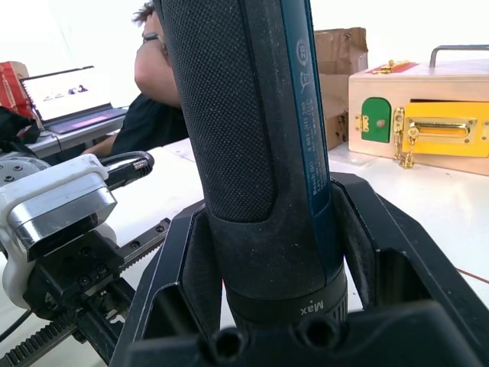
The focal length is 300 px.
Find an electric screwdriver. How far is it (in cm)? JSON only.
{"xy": [243, 53], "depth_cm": 6.0}
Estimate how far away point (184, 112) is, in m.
0.074
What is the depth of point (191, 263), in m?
0.068
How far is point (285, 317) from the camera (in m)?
0.080
